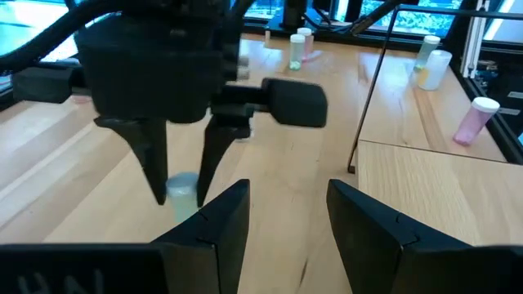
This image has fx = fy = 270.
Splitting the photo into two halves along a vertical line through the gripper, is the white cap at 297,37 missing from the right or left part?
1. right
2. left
2
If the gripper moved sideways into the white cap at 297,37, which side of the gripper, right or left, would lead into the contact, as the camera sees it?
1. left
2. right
2
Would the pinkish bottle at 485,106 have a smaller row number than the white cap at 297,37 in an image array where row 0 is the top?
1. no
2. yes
1
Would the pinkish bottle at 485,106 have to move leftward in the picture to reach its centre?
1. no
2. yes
2
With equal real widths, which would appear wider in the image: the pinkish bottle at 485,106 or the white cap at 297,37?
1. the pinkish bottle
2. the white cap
1
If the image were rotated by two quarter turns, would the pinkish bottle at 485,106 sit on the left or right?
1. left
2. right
1
